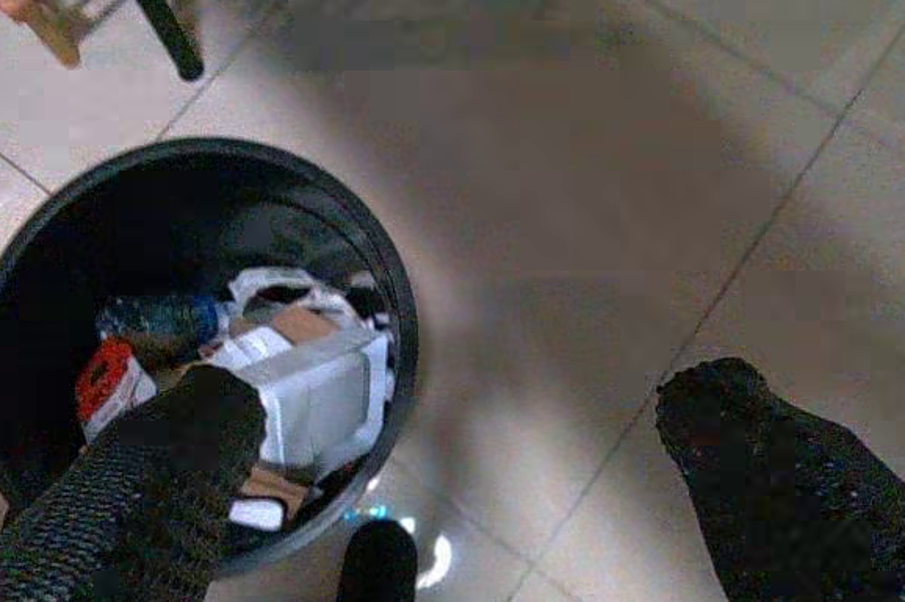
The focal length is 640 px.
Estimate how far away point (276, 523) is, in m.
0.39
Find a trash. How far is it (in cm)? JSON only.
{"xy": [111, 385], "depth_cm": 42.1}
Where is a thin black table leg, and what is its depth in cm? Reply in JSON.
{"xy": [160, 16], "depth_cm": 59.8}
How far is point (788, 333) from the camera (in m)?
0.59
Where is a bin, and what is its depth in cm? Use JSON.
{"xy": [122, 213], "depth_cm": 44.1}
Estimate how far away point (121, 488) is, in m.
0.07
